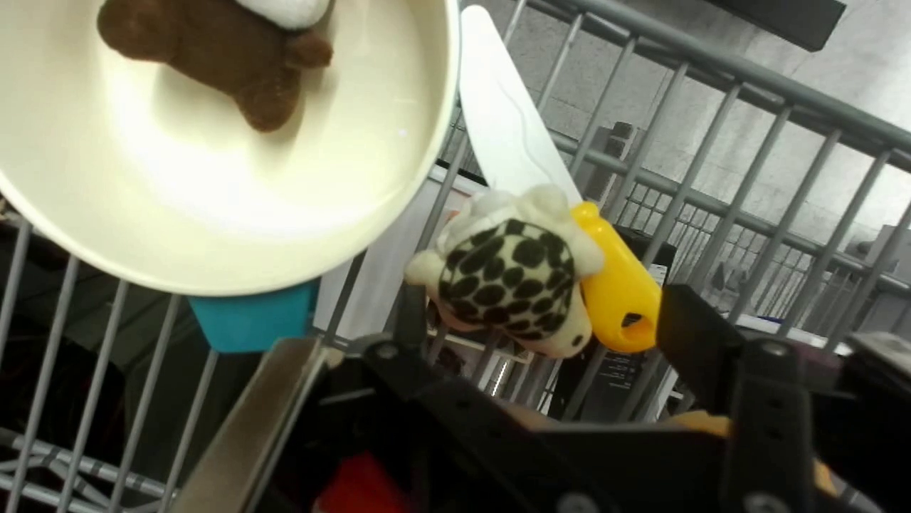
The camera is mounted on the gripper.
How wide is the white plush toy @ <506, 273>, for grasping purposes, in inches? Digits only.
2.5
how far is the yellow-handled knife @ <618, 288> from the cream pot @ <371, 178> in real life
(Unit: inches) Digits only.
3.7
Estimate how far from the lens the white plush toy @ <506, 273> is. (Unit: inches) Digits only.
6.5
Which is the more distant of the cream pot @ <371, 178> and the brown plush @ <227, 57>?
cream pot
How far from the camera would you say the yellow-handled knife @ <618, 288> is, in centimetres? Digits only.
18.1
